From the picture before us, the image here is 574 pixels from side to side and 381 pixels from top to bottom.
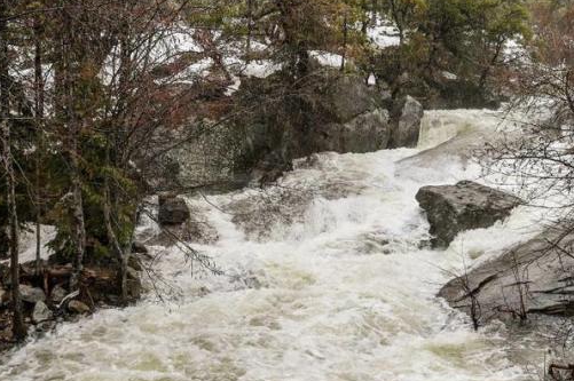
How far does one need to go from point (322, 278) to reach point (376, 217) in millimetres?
3702

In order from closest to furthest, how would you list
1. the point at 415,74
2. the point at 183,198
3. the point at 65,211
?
the point at 65,211 → the point at 183,198 → the point at 415,74

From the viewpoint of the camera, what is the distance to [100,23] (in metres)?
8.10

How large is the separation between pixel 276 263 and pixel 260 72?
8.62 meters

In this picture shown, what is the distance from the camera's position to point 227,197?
613 inches

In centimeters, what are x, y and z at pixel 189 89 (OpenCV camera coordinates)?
(-170, -175, 959)

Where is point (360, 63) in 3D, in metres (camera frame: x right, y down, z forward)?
(2.86, -5.02, 22.07)

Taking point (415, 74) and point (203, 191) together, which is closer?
point (203, 191)

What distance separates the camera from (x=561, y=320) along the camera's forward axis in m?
9.10

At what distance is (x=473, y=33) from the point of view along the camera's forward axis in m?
25.8

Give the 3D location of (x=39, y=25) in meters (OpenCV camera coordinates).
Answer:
(-3.62, -2.41, 7.98)

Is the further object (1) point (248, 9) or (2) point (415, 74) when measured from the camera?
(2) point (415, 74)

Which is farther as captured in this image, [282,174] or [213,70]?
[282,174]

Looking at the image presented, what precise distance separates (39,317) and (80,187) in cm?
218

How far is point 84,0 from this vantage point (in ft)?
24.7

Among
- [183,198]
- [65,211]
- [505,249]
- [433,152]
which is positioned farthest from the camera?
[433,152]

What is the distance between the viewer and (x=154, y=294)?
10.3 metres

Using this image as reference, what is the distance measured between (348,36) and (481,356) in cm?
1473

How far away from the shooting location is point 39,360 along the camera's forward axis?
7.73 metres

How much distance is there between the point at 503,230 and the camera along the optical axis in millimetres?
12529

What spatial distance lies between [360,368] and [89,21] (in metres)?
6.26

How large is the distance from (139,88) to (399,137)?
44.2 feet

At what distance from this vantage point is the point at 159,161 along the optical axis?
15.1 metres
